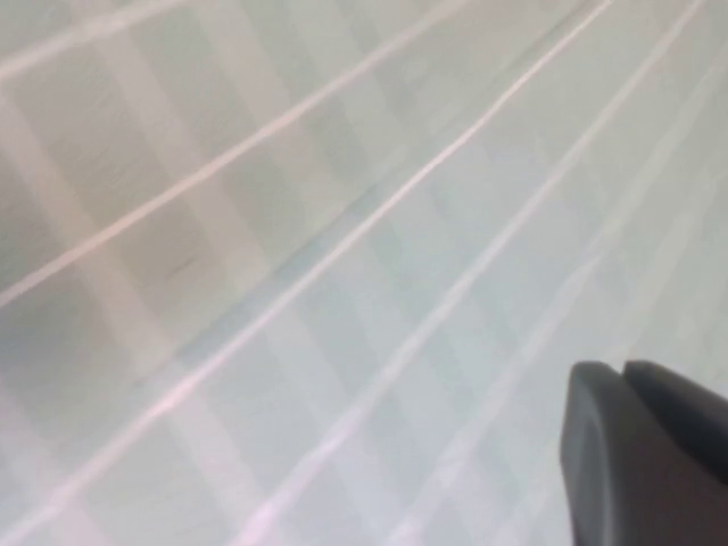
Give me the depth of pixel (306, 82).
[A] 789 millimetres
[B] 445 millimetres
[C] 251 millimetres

[C] 251 millimetres

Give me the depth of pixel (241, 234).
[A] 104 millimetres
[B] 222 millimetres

[B] 222 millimetres

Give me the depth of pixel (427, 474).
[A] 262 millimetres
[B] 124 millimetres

[A] 262 millimetres

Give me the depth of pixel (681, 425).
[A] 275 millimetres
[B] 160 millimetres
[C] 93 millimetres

[C] 93 millimetres

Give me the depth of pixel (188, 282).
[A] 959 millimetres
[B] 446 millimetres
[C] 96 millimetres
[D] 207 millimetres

[D] 207 millimetres

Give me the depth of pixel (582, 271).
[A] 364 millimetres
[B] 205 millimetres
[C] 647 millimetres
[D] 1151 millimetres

[A] 364 millimetres

